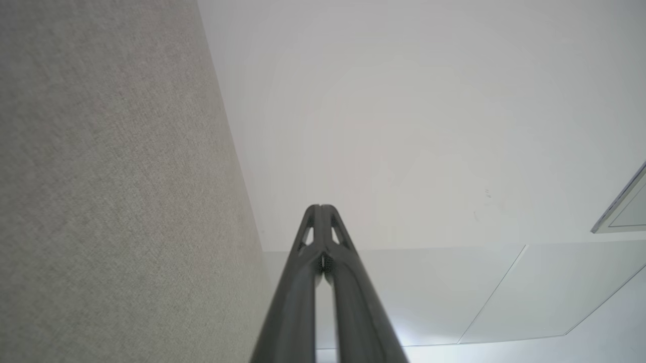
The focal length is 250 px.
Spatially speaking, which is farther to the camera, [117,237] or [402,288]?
[402,288]

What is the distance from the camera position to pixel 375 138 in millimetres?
571

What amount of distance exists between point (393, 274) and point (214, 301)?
2.449 ft

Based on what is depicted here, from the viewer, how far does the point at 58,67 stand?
12.7 cm

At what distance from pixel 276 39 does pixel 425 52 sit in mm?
280

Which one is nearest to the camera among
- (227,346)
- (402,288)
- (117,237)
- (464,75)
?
(117,237)

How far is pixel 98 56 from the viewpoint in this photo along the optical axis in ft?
0.499

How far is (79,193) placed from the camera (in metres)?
0.140

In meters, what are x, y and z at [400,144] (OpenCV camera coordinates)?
(0.189, -0.065, 0.571)

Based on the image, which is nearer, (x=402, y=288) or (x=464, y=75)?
(x=464, y=75)

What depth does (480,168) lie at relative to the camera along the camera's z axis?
0.597 meters

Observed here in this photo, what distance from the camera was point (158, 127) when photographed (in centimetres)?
20.7

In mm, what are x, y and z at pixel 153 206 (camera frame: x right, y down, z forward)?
(-135, 28, 199)

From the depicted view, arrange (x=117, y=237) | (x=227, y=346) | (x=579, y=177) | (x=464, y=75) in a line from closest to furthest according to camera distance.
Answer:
(x=117, y=237)
(x=227, y=346)
(x=464, y=75)
(x=579, y=177)

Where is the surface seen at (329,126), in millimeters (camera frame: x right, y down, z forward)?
(23, -106, 565)

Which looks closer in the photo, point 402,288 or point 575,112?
point 575,112

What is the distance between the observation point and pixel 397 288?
944 millimetres

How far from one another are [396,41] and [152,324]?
0.521 m

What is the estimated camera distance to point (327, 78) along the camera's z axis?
1.651ft

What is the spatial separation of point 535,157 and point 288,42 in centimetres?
63.0

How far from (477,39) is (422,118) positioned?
0.170 m

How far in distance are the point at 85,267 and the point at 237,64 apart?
0.447 meters

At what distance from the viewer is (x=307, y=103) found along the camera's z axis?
537 mm
